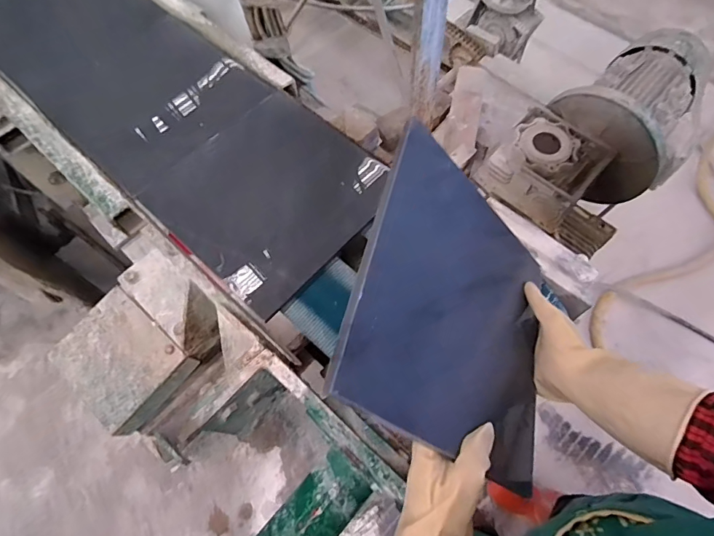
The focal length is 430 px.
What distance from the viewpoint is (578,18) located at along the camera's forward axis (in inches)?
79.27

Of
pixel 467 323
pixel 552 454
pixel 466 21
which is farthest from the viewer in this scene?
pixel 466 21

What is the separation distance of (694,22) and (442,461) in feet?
7.99

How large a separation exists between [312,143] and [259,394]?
415 millimetres

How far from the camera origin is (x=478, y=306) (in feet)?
1.61

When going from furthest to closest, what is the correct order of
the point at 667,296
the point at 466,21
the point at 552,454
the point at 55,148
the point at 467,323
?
the point at 466,21 > the point at 667,296 > the point at 552,454 > the point at 55,148 > the point at 467,323

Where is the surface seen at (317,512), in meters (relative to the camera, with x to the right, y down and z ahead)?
(-0.052, 0.330, 0.587)

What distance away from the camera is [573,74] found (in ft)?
5.72

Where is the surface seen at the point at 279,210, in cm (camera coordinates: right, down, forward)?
(-12.0, -9.1, 68.2)

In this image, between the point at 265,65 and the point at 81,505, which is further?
the point at 81,505

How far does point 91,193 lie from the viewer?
2.357 ft

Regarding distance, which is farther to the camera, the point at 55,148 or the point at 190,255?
the point at 55,148

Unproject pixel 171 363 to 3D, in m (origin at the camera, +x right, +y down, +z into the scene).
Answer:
(-0.406, 0.210, 0.968)

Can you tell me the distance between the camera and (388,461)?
1.825 feet

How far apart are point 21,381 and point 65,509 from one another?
0.41 m

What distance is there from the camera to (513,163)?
2.022 ft

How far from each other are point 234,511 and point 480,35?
1.61 m

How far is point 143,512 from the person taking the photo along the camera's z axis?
116.8 cm

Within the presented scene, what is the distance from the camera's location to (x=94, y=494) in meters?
1.19

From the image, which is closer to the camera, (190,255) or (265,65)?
(190,255)

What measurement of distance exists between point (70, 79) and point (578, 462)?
1502mm

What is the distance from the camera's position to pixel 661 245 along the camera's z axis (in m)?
1.48

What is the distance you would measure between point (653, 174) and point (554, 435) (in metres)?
0.86
